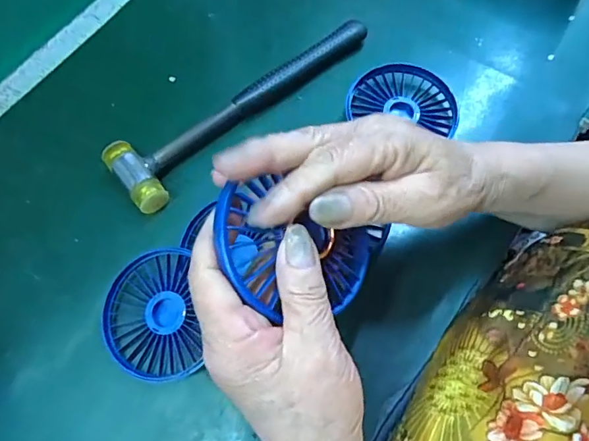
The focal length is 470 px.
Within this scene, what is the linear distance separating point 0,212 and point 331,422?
0.31 metres

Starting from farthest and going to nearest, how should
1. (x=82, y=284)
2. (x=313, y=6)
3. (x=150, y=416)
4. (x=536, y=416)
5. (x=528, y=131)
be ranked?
(x=313, y=6)
(x=528, y=131)
(x=82, y=284)
(x=150, y=416)
(x=536, y=416)

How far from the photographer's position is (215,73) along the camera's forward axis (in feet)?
1.35

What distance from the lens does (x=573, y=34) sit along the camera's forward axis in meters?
0.41

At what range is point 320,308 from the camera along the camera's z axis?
0.21 m

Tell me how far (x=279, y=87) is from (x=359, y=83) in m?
0.07

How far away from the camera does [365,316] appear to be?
34.1cm

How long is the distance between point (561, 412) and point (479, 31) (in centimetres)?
33.8

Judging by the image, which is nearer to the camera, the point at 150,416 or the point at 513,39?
the point at 150,416

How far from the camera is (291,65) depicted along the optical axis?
0.39 meters

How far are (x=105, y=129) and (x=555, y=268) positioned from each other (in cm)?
34.5

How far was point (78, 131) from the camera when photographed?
397 millimetres

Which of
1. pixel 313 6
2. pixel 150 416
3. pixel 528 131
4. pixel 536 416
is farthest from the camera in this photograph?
pixel 313 6

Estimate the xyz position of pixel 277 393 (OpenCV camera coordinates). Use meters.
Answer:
(-0.007, 0.072, 0.197)

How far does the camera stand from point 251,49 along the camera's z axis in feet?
1.39

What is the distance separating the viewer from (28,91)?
41.2cm

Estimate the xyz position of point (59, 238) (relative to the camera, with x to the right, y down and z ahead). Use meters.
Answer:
(-0.180, 0.014, 0.363)

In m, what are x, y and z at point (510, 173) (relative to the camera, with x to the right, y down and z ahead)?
(0.122, -0.027, 0.267)

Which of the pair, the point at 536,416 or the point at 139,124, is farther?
the point at 139,124

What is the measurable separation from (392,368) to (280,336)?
0.467ft

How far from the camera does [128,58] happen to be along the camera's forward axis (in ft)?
1.36

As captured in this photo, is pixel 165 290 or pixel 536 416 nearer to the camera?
pixel 536 416

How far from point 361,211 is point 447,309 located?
0.475ft
